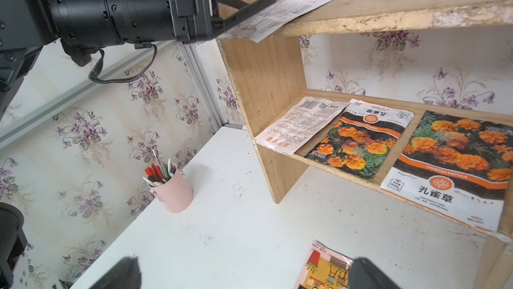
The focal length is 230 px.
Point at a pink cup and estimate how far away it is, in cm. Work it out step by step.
Location: (173, 192)
Endpoints: (162, 201), (185, 180)
Apparent span = √((185 - 162)² + (201 - 180)²) = 31 px
Real span ≈ 8.6 cm
Depth = focal length × real span / apparent span = 230 × 8.6 / 31 = 63.8 cm
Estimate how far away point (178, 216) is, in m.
0.702
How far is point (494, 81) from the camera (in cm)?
45.9
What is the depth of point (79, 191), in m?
0.687
